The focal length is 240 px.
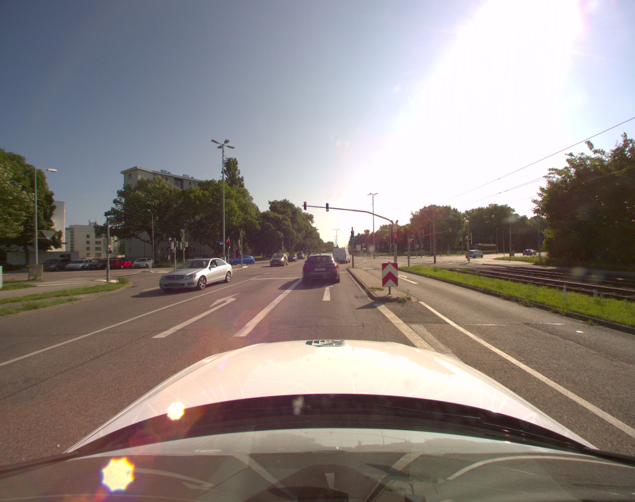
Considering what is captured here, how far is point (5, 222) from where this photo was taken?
20088 mm

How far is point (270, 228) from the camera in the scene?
53614mm

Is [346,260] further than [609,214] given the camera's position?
Yes

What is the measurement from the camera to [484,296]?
26.2ft

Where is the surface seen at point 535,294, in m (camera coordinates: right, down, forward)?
(6.93, 1.43, 7.72)

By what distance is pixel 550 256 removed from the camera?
24.5 metres

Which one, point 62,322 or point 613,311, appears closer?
point 613,311

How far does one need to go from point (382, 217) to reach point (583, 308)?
19.3 meters

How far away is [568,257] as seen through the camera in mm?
22479

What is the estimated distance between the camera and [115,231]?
1778 inches

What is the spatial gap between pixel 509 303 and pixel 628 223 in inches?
847

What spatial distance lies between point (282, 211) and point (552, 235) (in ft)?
165

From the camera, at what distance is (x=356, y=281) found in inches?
468

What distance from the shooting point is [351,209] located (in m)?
24.8

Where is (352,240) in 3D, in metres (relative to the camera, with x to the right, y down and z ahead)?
(2.70, -0.81, 20.75)

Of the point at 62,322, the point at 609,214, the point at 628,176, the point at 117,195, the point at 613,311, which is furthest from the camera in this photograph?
the point at 117,195

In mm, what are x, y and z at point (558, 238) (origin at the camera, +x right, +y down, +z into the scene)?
(24944, -1108, 25096)

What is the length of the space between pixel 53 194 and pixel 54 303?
210ft

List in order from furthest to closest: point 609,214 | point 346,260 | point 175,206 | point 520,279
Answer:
point 175,206 → point 346,260 → point 609,214 → point 520,279

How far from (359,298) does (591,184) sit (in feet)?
83.7

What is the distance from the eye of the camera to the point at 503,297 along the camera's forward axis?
7.79 meters

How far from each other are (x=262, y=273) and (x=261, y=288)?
817 centimetres

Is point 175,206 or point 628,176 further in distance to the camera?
point 175,206
